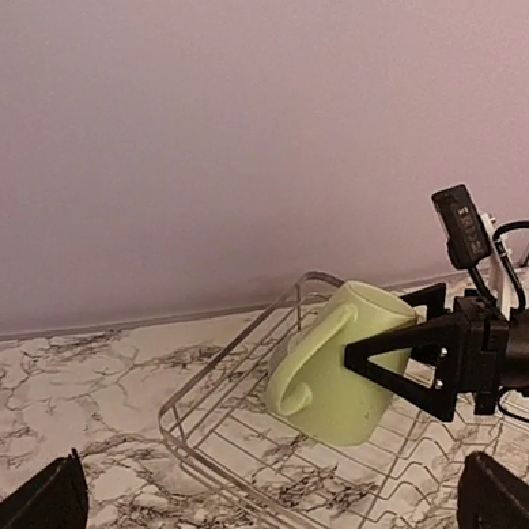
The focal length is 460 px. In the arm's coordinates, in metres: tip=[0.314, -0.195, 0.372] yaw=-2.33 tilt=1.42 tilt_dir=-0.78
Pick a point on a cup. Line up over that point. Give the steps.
Cup: at (333, 369)
Going straight down, the gripper lands: below the picture
Offset right in the picture ≈ 0.056 m
Offset up in the picture ≈ 0.155 m
Picture right, in the arm's axes = (cos(yaw), sin(yaw)) = (cos(-2.33), sin(-2.33)) = (-0.688, -0.725)
Picture up, in the arm's axes = (-sin(yaw), cos(yaw)) = (0.725, -0.688)
Move = offset right × picture right + offset up × picture up = 0.056 × (-0.688, -0.725) + 0.155 × (0.725, -0.688) = (0.074, -0.147) m
Goal = tip + move = (0.314, -0.195) + (0.074, -0.147) = (0.388, -0.342) m
Distance to move = √(0.074² + (-0.147)²) = 0.165 m
Lined up before the move (within 0.02 m)? 0.165 ≥ 0.02, so no
